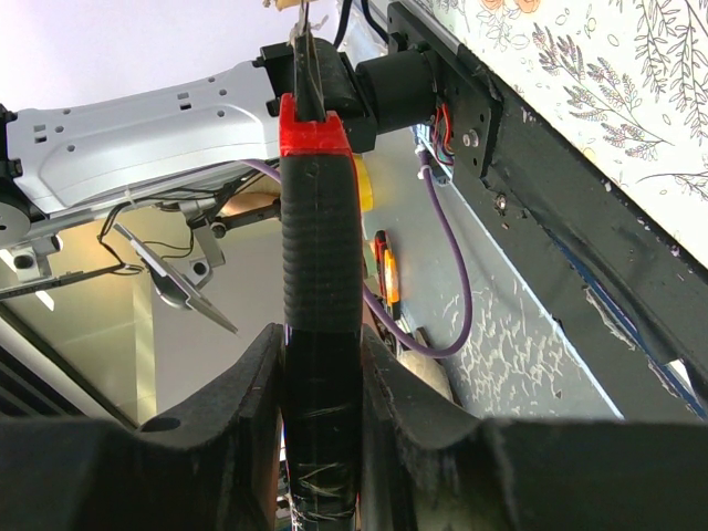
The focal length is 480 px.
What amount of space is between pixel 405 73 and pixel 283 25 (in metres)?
0.33

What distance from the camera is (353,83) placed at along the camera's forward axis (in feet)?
1.28

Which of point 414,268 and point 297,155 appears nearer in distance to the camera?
point 297,155

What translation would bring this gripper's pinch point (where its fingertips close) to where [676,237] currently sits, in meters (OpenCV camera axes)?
(0.163, -0.033, 0.086)

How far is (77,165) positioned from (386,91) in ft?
0.80

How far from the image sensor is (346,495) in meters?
0.11

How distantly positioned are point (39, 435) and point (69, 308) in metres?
3.54

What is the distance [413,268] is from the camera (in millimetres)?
676

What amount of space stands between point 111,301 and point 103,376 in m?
0.85

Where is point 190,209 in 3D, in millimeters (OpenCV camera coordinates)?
(-276, -94, 792)

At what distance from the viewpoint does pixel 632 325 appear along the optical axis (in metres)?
0.28

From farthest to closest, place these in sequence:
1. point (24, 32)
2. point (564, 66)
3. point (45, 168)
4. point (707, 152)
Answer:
point (24, 32)
point (45, 168)
point (564, 66)
point (707, 152)

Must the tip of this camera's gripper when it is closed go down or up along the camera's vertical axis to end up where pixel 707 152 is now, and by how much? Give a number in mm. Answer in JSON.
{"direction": "up", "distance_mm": 67}

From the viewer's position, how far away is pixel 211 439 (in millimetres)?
54

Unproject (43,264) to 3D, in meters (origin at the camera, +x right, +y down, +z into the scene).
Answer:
(-0.509, -0.001, 0.747)

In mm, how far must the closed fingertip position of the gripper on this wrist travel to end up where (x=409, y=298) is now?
599

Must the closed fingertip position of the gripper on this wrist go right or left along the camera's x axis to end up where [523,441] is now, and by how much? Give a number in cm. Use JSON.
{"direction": "right", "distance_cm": 2.3}

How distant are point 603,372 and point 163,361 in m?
2.33

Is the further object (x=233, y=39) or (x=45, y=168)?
(x=233, y=39)

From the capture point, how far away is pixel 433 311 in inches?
25.50

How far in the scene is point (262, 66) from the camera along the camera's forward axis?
1.198 feet

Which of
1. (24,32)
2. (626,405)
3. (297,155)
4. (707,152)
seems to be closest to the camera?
(297,155)

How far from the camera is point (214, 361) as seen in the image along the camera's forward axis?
2.27m

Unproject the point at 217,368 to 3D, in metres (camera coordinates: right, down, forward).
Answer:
(-0.657, 0.496, 2.247)

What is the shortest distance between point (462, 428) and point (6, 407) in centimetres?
356.0

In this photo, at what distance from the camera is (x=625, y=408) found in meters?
0.30

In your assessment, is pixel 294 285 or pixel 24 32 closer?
pixel 294 285
